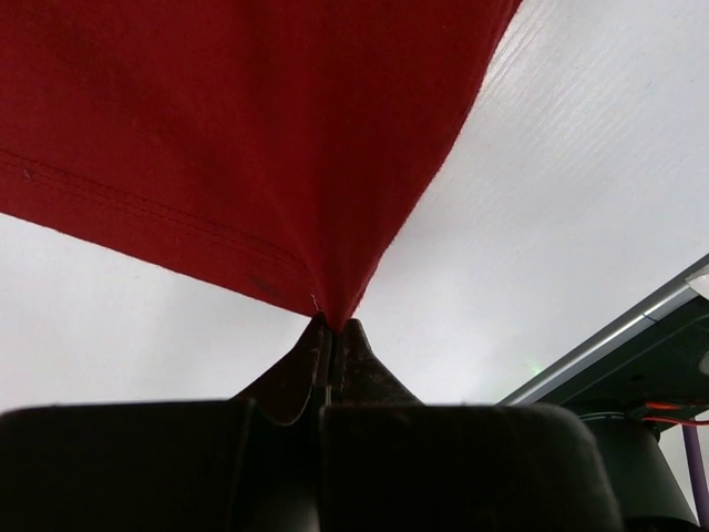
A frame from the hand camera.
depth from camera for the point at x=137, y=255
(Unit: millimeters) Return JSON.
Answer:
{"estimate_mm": 189}
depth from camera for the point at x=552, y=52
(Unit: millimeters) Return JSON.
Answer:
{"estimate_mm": 130}
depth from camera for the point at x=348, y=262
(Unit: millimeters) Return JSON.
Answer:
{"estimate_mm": 166}
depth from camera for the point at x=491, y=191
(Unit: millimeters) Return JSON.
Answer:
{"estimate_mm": 162}
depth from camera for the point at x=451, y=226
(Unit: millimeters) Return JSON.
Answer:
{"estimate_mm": 173}
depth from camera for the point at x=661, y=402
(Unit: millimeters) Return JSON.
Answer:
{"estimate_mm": 243}
